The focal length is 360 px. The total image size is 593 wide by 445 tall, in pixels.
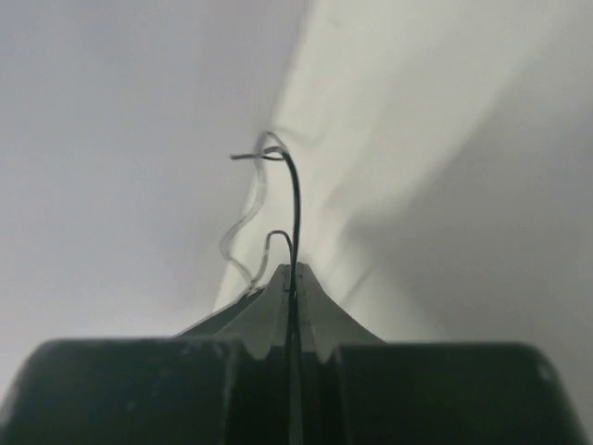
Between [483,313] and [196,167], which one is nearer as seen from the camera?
[483,313]

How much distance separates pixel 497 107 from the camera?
0.105 metres

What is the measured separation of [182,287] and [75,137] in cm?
18.2

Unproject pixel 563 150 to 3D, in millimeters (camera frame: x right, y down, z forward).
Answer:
(69, -20, 93)

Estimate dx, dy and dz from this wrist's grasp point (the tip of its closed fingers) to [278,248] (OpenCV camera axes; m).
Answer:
(-0.011, -0.004, 0.085)

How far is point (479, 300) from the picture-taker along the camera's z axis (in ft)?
0.398

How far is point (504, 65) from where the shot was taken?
0.332 feet

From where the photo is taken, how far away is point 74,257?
0.225 m

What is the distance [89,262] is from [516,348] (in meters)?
0.257

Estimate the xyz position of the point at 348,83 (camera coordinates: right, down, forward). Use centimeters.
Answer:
(2.2, -6.2, 15.5)

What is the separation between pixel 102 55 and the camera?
0.140 m

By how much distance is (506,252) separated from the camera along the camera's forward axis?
0.363 feet

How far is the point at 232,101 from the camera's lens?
18.6cm

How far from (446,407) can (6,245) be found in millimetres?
235

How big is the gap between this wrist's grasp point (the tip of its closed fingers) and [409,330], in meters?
0.054

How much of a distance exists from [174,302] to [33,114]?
222mm

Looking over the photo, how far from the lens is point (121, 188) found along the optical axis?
0.652 feet

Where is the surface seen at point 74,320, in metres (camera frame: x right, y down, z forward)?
(-0.176, 0.073, 0.283)

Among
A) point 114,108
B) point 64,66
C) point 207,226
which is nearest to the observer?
point 64,66

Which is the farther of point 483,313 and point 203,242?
point 203,242

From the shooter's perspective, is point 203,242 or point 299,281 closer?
point 299,281

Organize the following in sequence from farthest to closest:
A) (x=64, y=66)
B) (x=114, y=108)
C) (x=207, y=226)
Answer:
(x=207, y=226), (x=114, y=108), (x=64, y=66)

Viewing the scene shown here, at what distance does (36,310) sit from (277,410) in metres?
0.263

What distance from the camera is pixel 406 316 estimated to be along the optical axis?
0.495 feet

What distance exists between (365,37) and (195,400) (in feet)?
0.484

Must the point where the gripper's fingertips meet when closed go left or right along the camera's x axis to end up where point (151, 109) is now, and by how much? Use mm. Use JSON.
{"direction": "left", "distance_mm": 67}

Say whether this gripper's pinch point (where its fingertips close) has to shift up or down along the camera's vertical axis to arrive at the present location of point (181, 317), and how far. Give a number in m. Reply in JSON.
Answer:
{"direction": "down", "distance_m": 0.074}
